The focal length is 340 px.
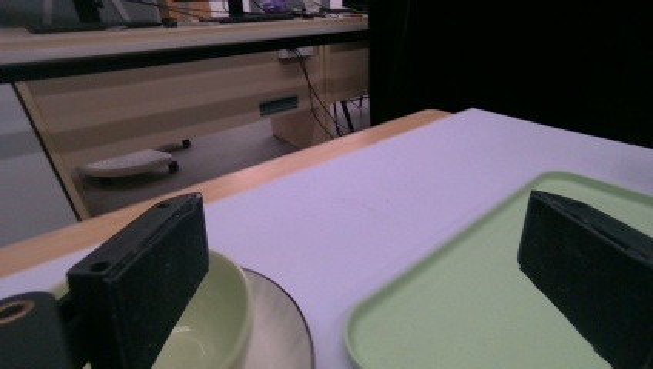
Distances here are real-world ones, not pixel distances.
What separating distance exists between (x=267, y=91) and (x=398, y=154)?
3.633ft

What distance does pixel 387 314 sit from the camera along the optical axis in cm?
24.9

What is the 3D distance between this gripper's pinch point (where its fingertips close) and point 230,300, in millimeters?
126

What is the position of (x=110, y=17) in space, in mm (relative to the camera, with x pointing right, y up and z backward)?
(-1012, 783, -1548)

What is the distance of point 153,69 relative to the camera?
117.0 cm

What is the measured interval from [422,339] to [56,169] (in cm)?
130.9

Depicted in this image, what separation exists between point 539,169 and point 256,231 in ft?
1.25

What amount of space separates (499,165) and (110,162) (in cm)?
170.2

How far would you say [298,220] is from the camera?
361 millimetres

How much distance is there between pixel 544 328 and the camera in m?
0.24

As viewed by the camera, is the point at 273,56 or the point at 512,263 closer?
the point at 512,263

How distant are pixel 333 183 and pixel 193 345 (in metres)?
0.26

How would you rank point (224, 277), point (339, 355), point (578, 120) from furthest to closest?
1. point (578, 120)
2. point (339, 355)
3. point (224, 277)

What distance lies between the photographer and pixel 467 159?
1.596 ft

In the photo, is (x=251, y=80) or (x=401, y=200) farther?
(x=251, y=80)

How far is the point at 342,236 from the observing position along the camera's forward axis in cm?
33.7

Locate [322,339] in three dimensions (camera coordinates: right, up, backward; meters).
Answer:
(-0.003, -0.109, -0.235)

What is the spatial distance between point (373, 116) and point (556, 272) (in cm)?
156.6

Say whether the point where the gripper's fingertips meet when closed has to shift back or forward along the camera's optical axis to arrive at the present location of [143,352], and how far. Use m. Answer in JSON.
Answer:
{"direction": "back", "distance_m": 0.050}

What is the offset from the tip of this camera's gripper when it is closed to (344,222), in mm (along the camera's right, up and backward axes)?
(9, -32, -244)

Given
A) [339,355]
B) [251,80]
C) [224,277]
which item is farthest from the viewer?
[251,80]

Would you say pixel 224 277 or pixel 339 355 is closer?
pixel 224 277

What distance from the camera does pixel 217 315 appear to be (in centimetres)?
20.9

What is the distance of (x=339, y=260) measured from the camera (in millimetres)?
306

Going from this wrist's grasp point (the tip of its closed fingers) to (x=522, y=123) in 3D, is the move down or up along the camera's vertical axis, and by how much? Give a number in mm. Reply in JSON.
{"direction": "up", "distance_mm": 119}

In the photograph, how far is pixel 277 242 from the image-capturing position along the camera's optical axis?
331 millimetres

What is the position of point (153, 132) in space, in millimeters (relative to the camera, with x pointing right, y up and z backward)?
(-659, 198, -1265)
